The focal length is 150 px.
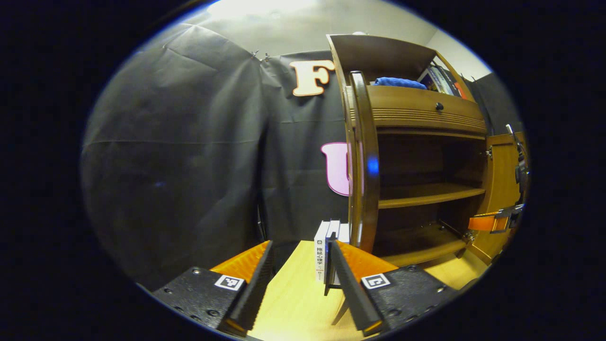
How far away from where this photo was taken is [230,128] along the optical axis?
457 millimetres

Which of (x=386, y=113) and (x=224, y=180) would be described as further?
(x=224, y=180)

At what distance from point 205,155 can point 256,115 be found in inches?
11.18

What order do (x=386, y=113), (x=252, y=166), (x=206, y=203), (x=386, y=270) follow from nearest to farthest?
(x=386, y=270)
(x=386, y=113)
(x=206, y=203)
(x=252, y=166)

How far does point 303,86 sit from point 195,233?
33.73 inches

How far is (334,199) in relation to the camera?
732 mm

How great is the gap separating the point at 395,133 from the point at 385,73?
2.024 feet

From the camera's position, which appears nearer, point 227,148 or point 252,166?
point 227,148

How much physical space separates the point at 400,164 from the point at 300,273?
69.1 centimetres

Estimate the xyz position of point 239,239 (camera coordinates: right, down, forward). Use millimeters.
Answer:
(-220, 261, 448)

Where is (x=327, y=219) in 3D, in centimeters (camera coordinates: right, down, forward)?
(12.6, 26.9, 74.7)

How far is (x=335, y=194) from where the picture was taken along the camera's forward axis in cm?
72.8

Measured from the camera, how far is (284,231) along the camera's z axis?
71.4 cm

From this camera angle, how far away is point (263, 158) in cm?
63.2

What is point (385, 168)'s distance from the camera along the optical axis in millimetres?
619

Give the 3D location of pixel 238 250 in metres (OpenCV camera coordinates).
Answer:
(-0.225, 0.304, 0.430)

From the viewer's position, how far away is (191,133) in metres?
0.338

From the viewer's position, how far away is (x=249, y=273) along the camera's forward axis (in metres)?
0.077

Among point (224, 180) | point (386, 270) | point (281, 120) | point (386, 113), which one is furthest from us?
point (281, 120)

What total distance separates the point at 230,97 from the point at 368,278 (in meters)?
0.641

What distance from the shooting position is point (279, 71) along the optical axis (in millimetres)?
693

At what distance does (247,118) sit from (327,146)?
390mm

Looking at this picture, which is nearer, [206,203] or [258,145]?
[206,203]
